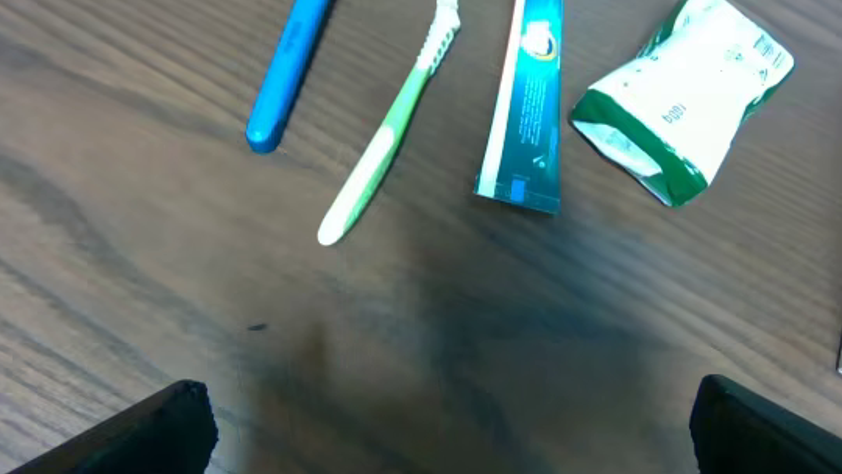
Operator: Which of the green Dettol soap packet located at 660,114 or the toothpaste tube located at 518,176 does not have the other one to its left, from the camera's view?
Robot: the toothpaste tube
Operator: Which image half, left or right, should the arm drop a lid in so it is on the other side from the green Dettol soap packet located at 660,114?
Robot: left
